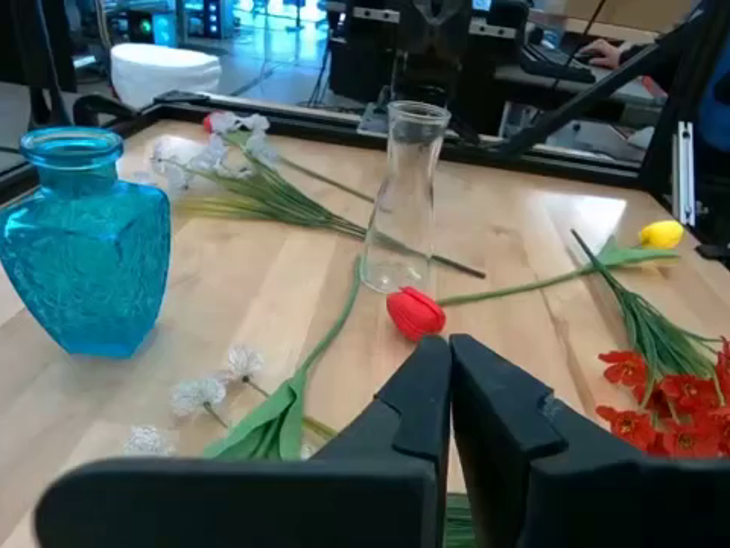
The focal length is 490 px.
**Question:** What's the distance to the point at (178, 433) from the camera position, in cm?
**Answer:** 27.2 cm

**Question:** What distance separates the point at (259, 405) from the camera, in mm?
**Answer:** 293 mm

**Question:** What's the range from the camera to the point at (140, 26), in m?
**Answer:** 4.127 m

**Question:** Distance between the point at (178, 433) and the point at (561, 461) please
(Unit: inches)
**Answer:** 10.2 in

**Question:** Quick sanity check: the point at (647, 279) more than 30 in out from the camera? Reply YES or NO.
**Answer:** NO

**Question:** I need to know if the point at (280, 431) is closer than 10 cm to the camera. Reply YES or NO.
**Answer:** NO

